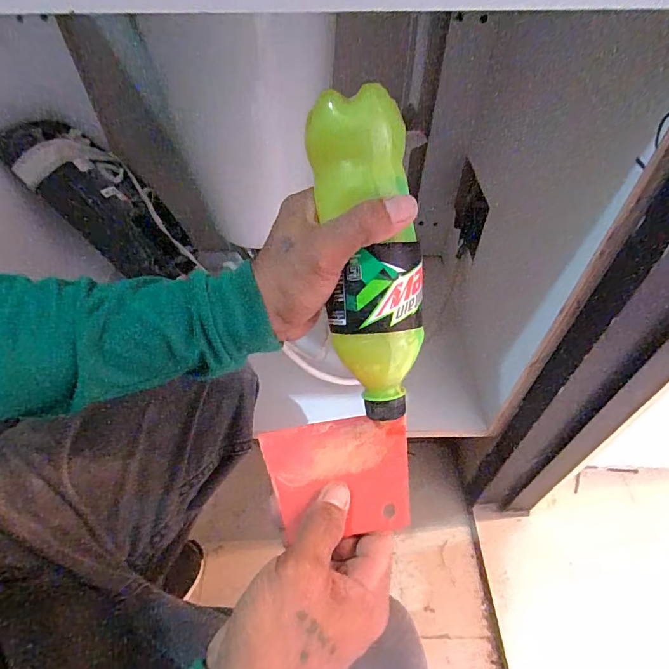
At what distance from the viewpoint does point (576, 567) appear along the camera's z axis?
0.65 metres

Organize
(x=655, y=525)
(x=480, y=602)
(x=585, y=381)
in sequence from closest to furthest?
(x=585, y=381) → (x=480, y=602) → (x=655, y=525)

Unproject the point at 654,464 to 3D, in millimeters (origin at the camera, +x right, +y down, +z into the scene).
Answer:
(568, 231, 745)

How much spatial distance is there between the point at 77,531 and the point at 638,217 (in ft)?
1.68

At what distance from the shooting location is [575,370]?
408mm

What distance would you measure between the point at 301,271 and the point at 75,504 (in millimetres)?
293

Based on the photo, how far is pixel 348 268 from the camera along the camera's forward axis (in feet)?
0.89

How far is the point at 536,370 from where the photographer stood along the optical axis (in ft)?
1.52

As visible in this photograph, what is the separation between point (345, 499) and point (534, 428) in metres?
0.32

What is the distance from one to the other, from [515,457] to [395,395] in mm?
344

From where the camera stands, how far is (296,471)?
1.007ft

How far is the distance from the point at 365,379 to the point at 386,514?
0.09m

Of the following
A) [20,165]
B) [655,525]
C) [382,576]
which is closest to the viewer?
[382,576]

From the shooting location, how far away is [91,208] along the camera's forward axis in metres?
0.56

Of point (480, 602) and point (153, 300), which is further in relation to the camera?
point (480, 602)

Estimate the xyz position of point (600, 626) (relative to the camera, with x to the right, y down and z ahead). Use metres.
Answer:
(0.379, 0.415, 0.598)

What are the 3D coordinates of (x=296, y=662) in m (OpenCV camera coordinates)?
(-0.019, 0.165, 0.211)

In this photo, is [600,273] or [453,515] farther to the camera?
[453,515]

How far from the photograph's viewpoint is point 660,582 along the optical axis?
647 millimetres

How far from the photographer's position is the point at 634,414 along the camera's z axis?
0.45 meters

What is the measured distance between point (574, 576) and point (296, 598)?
2.017ft

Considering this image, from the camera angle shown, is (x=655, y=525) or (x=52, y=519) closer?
(x=52, y=519)

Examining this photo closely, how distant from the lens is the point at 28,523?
1.138ft
